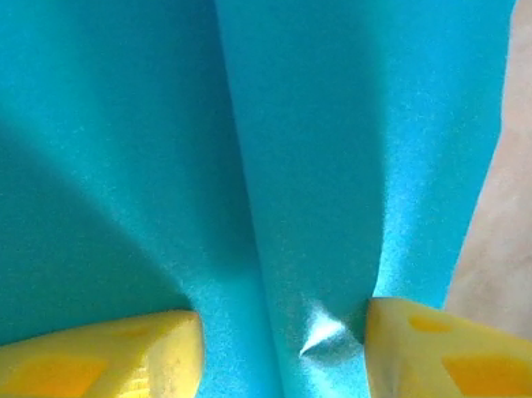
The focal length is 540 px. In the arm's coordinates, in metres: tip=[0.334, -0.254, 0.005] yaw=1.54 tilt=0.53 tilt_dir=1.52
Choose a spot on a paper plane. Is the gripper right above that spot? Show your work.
Paper plane: at (356, 0)
Going straight down, the gripper lands at: (271, 321)
Error right in the image ≈ 0.013 m
Error up in the image ≈ 0.055 m
Image right, in the arm's axes = (cos(yaw), sin(yaw)) = (cos(1.54), sin(1.54)) = (0.031, 1.000)
Image up, in the arm's axes = (-sin(yaw), cos(yaw)) = (-1.000, 0.031)
Move = error right * image right + error up * image up = 0.013 * (0.031, 1.000) + 0.055 * (-1.000, 0.031) = (-0.055, 0.015) m
New position = tip + move = (0.334, -0.254) + (-0.055, 0.015) = (0.279, -0.239) m
Distance to move = sqrt((-0.055)^2 + 0.015^2) = 0.057 m
Lined up (within 0.02 m)? 0.057 >= 0.02, so no
